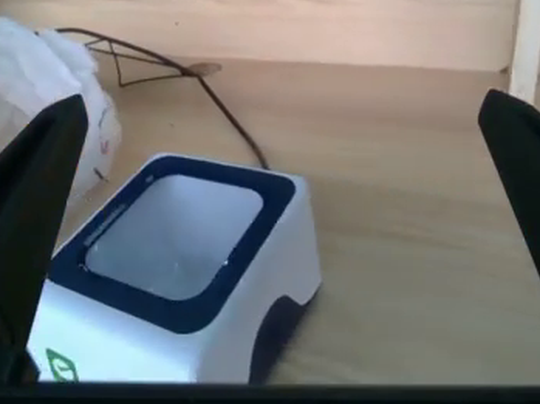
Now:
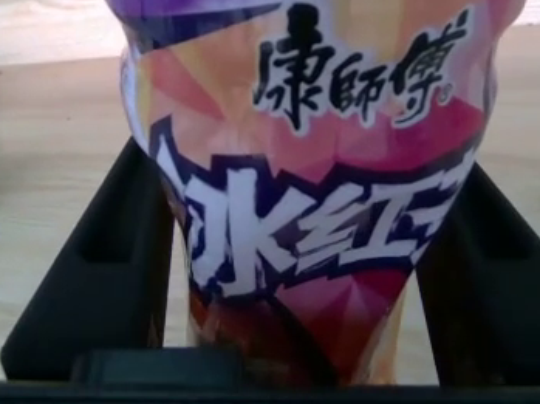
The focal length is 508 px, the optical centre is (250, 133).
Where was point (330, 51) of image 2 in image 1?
out of view
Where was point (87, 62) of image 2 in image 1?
[339, 69]
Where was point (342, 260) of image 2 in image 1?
out of view
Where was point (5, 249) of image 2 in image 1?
[417, 338]
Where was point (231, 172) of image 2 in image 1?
out of view
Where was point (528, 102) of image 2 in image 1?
out of view
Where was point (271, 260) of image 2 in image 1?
out of view
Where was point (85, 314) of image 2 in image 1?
on the gripper
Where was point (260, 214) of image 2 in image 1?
out of view
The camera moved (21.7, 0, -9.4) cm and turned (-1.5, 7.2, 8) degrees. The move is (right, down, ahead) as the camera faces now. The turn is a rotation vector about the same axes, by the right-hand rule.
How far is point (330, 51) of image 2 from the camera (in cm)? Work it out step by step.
Match in image 1: out of view, so can't triangulate
Depth by eye ≈ 6.0 cm
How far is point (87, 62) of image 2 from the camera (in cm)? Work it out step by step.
Match in image 1: (339, 69)
Lens distortion: small
With the camera's turn undone = (339, 69) rotated by (1.5, -7.2, -8) degrees = (264, 49)
Shift in x = 264 - 87 = 177 px
Pixels from centre = 264 - 250 = 14 px
Depth = (focal length · move right - pixels from centre · move ahead) / shift = (508 · 21.7 - 14 · (-9.4)) / 177 = (11023.6 - (-131.6)) / 177 = 11155.2 / 177 = 63.0 cm
